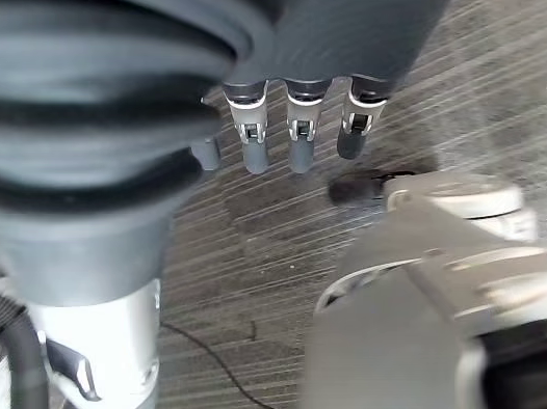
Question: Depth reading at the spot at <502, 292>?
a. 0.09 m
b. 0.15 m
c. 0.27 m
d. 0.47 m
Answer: b.

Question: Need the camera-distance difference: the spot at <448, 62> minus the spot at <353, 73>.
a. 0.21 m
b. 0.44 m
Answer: b.

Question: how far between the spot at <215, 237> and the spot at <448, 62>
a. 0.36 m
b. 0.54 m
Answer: b.

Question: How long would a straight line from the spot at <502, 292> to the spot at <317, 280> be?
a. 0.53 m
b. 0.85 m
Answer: a.

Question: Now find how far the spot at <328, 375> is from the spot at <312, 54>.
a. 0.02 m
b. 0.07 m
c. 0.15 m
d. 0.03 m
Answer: c.

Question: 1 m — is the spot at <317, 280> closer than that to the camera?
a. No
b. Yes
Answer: b.

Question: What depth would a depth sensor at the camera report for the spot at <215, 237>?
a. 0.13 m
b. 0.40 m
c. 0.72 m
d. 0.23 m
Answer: c.

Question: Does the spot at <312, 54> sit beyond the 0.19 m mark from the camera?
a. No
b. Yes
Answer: a.

